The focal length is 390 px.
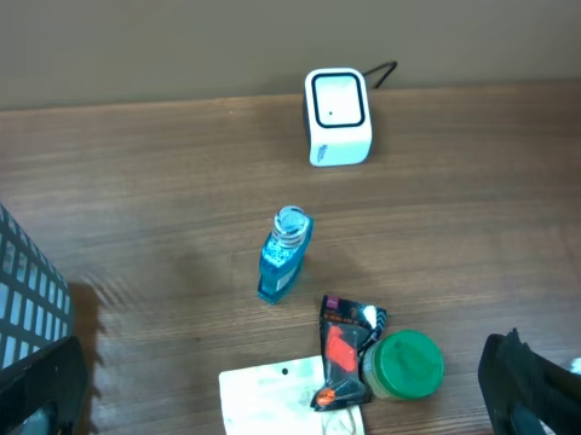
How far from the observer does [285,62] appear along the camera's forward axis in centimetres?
62.0

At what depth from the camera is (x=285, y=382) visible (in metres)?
0.443

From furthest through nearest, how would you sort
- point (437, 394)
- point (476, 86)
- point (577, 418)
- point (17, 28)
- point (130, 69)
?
point (476, 86) → point (130, 69) → point (17, 28) → point (437, 394) → point (577, 418)

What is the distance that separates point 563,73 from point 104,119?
0.813m

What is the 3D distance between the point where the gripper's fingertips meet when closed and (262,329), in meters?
0.404

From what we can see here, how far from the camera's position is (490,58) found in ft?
2.185

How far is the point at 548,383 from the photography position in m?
0.072

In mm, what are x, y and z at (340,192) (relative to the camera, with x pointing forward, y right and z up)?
(584, 74, 37)

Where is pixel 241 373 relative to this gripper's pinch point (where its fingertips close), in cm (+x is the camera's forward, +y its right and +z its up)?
(33.7, -5.2, -14.0)

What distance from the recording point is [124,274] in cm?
50.4

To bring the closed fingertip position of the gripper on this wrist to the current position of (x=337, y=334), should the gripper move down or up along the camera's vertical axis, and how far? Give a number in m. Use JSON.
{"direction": "down", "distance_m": 0.104}

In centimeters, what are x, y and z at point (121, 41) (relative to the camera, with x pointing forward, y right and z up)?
(54.6, -23.8, 24.8)

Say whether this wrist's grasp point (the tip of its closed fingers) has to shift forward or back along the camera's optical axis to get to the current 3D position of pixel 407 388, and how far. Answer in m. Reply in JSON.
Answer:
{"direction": "forward", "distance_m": 0.291}

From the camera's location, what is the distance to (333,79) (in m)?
0.568

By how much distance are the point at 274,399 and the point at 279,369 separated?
3.5 centimetres

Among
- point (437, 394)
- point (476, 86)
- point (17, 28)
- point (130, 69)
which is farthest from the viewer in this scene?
point (476, 86)

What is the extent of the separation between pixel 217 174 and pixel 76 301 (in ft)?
0.828

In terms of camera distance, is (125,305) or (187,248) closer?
(125,305)

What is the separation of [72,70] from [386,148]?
49.4 centimetres

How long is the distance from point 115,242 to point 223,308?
0.571ft

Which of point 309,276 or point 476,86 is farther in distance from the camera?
point 476,86

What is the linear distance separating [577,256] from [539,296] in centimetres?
9.7

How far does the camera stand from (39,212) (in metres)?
0.536

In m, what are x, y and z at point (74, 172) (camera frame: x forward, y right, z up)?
(0.569, -0.318, 0.067)

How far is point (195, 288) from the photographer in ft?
1.650

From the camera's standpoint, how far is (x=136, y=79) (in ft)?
2.001

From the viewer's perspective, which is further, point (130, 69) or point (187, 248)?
point (130, 69)
